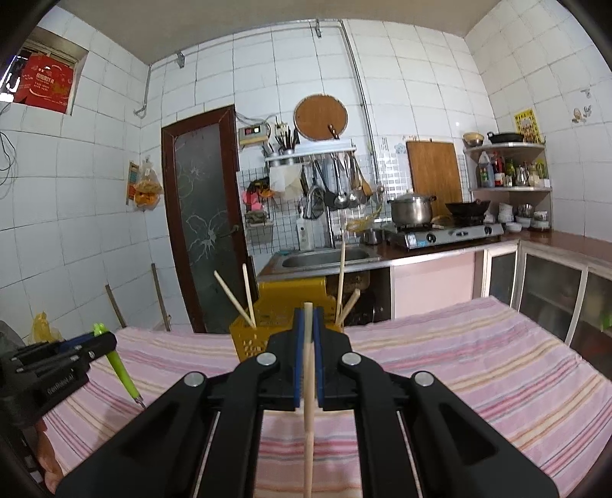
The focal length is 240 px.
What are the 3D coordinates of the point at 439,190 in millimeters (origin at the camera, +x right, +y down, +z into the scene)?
(981, -447, 1506)

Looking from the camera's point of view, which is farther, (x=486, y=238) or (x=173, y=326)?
(x=173, y=326)

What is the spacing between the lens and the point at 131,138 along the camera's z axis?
1.38 m

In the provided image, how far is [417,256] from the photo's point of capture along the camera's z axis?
1021 mm

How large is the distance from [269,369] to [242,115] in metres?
1.79

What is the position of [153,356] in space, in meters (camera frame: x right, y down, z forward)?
(-0.349, 0.238, 0.413)

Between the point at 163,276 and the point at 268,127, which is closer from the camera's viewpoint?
the point at 268,127

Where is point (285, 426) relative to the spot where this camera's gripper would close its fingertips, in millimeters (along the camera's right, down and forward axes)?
(-29, 196, 120)

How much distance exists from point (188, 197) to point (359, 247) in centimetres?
129.2

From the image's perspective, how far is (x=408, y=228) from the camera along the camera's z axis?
1.24m

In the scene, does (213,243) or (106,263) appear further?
(213,243)

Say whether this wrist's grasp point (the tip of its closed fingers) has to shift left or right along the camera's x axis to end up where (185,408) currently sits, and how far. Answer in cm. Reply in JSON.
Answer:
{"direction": "left", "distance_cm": 3.4}

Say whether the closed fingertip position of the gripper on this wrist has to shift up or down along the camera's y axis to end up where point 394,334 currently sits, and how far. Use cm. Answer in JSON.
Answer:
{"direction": "down", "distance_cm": 12.7}

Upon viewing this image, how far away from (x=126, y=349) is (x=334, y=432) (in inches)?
20.82

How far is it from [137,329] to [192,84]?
1875 millimetres

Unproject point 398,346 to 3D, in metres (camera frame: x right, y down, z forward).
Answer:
(0.169, 0.174, 0.387)

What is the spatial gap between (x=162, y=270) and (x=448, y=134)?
2580 millimetres

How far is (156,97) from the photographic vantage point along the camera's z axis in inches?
55.70

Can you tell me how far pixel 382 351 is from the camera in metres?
0.38

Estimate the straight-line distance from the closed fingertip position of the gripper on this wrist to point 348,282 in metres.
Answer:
1.04

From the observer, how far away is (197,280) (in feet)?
5.63

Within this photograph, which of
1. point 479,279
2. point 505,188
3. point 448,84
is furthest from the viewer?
point 448,84

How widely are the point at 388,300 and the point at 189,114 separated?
6.268 feet

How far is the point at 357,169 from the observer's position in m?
1.47

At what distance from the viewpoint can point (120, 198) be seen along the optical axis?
1.30m

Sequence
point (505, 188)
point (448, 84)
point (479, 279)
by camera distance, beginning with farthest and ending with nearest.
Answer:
1. point (448, 84)
2. point (505, 188)
3. point (479, 279)

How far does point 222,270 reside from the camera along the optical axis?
1692 mm
